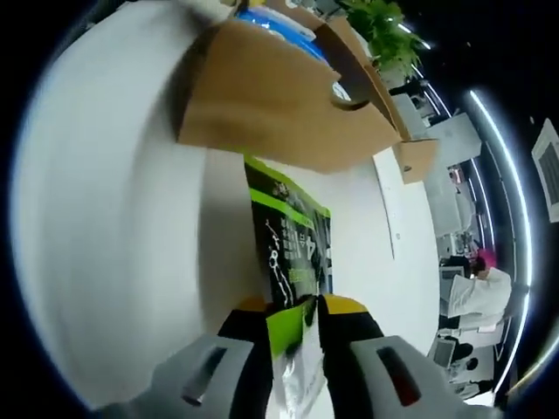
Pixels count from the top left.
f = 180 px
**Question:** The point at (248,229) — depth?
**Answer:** 135 millimetres

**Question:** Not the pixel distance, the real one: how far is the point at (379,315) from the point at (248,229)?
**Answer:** 226 millimetres

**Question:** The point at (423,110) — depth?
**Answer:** 3638 millimetres

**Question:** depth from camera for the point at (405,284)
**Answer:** 301 millimetres

